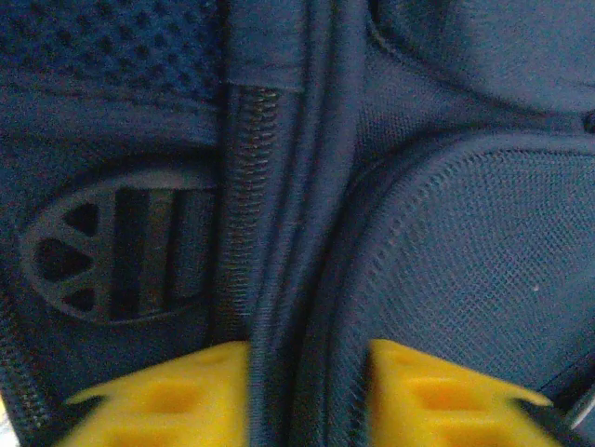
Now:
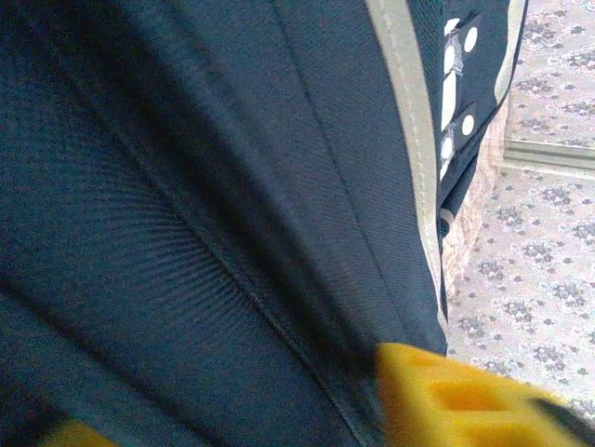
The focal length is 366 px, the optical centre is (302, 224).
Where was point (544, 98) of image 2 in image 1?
out of view
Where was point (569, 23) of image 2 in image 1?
out of view
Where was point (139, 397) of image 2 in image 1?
on the gripper
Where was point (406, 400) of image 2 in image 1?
on the gripper
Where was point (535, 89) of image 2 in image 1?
out of view
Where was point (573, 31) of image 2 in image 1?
out of view
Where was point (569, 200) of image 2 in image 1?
out of view
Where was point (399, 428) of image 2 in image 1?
on the gripper
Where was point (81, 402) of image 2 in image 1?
on the gripper
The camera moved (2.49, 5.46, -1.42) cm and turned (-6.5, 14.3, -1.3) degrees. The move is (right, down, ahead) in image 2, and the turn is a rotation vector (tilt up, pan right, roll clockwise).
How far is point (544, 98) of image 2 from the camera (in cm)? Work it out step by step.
Same point in image 1: out of view, so can't triangulate
Depth ≈ 58.1 cm
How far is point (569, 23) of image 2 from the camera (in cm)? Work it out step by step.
Same point in image 1: out of view, so can't triangulate
Depth ≈ 44.1 cm
